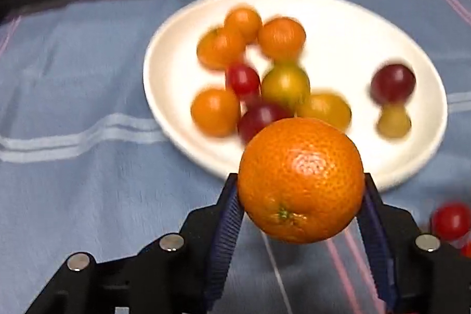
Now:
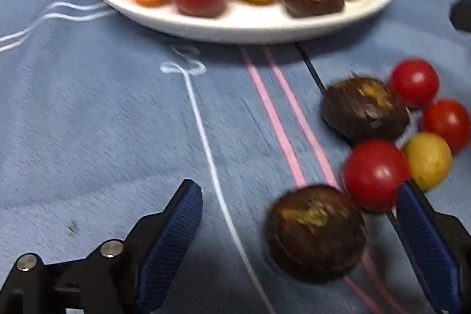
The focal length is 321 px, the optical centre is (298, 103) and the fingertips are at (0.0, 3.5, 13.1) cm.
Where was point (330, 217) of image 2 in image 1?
out of view
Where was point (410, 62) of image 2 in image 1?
[451, 206]
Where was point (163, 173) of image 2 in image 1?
out of view
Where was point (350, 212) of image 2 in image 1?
out of view
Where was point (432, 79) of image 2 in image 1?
[467, 221]
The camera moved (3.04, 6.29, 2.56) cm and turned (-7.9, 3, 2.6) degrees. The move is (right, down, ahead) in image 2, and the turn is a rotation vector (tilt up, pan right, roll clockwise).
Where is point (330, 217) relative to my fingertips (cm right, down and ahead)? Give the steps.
Match in image 1: out of view, so can't triangulate
Estimated depth ≈ 11.5 cm
Right of the camera ≈ 1.2 cm
Down from the camera ≈ 4.3 cm
From the fingertips = (right, down, depth) − fingertips = (1.2, 4.3, 11.5) − (0.0, 3.5, 13.1) = (1.2, 0.8, -1.6) cm
Between the fingers? yes
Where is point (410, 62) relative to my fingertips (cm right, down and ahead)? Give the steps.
Match in image 1: (451, 206)
Lens distortion: too large to triangulate
Estimated depth ≈ 17.7 cm
Right of the camera ≈ 6.5 cm
Down from the camera ≈ -2.4 cm
From the fingertips = (right, down, depth) − fingertips = (6.5, -2.4, 17.7) − (0.0, 3.5, 13.1) = (6.5, -5.9, 4.6) cm
Between the fingers? no
